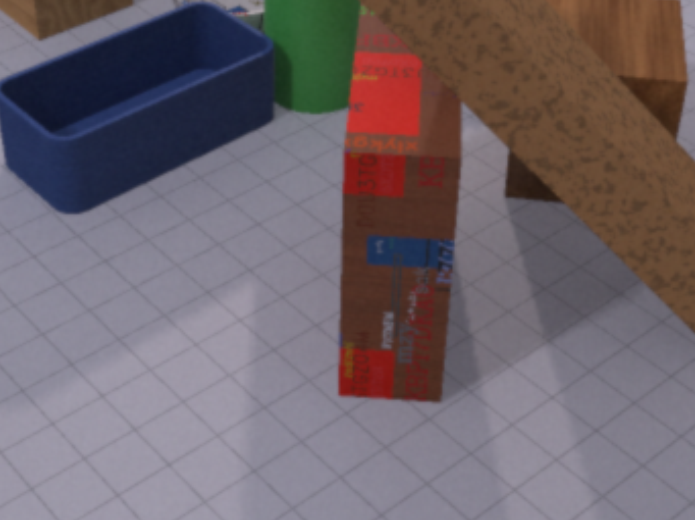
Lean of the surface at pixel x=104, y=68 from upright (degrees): 0
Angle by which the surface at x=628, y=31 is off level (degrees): 0
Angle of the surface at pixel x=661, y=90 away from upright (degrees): 1
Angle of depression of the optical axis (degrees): 41
